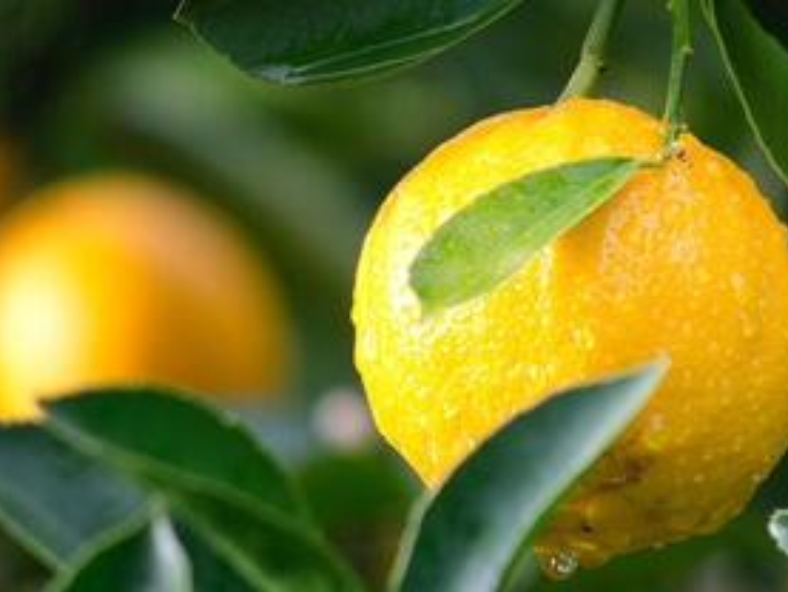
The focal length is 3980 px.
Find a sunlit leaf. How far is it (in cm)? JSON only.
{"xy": [510, 229], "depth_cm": 53.7}
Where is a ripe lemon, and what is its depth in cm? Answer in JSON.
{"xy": [598, 323], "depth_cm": 54.2}
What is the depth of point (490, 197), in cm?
54.0
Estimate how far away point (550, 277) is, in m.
0.543
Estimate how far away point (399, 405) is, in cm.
55.6
